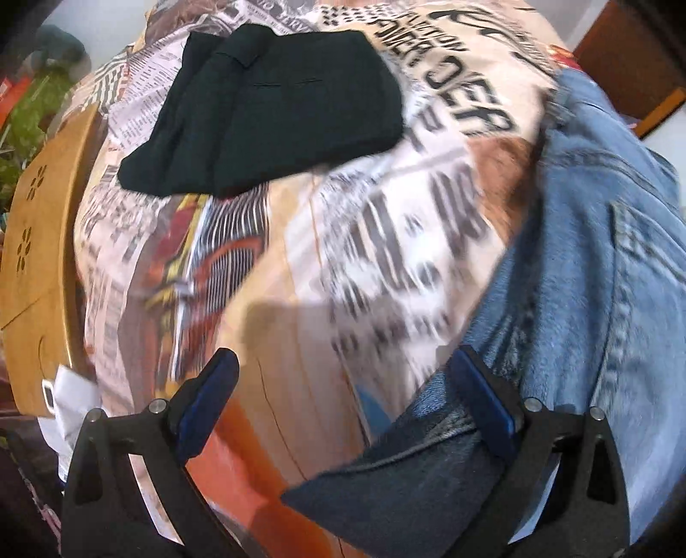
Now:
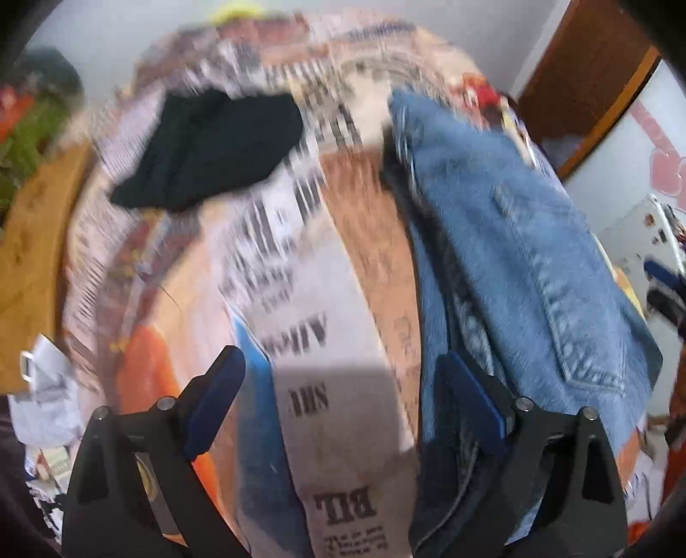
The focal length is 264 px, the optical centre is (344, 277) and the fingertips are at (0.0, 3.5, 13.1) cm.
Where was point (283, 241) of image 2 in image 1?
[419, 268]
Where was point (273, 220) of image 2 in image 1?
[400, 231]
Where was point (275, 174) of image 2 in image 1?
[392, 154]
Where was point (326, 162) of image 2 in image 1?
[478, 150]
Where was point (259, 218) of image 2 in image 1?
[379, 225]
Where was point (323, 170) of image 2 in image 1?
[476, 163]
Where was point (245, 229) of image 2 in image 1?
[358, 240]
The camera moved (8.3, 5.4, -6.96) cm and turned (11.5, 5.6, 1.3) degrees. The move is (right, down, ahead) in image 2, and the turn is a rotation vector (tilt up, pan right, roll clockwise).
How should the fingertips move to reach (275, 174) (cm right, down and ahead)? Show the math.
Same point in image 1: (392, 154)
Lens distortion: too large to triangulate
Depth ≈ 23.8 cm
Right of the camera ≈ -6.7 cm
Down from the camera ≈ -10.0 cm
From the fingertips = (right, down, depth) - fingertips = (-6.7, -10.0, 23.8) - (0.0, 3.5, 13.1) = (-6.7, -13.5, 10.7) cm
Between the fingers? no
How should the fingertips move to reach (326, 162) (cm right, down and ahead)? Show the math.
Same point in image 1: (478, 150)
Lens distortion: too large to triangulate
Depth ≈ 22.4 cm
Right of the camera ≈ -1.6 cm
Down from the camera ≈ -10.4 cm
From the fingertips = (right, down, depth) - fingertips = (-1.6, -10.4, 22.4) - (0.0, 3.5, 13.1) = (-1.6, -13.9, 9.3) cm
Between the fingers? no
